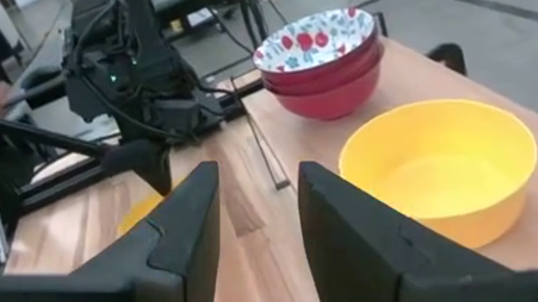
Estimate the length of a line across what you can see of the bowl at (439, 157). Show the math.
Real span: about 11.5 cm
Edge pixels: (373, 118), (525, 200)
Span in the image = sqrt((525 - 373)^2 + (200 - 118)^2) = 173 px
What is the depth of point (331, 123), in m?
0.448
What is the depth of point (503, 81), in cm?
202.4
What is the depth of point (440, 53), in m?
0.689
